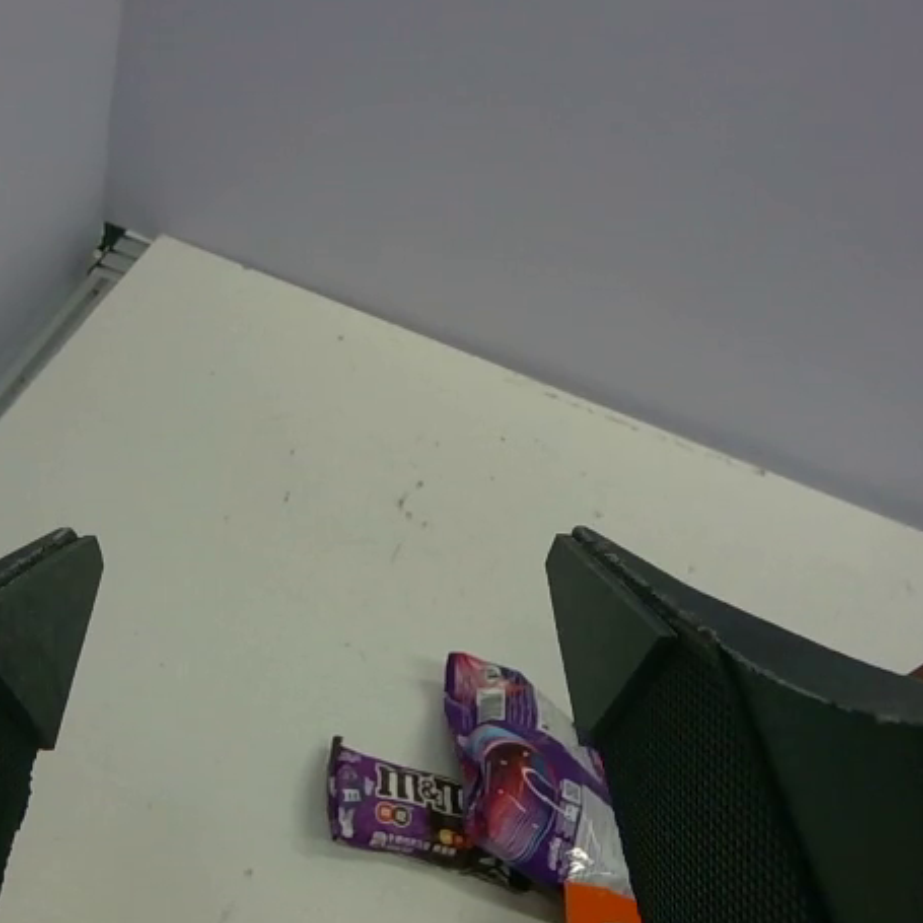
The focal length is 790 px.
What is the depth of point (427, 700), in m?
0.509
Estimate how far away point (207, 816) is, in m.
0.422
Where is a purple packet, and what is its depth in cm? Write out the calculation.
Pixel: (392, 808)
Endpoints: (416, 856), (445, 778)
Span in the image = sqrt((445 - 416)^2 + (856 - 778)^2) = 83 px
Physical span: about 4.6 cm
Distance from the camera = focal length * physical span / span in the image = 790 * 4.6 / 83 = 43.8 cm
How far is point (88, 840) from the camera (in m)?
0.399
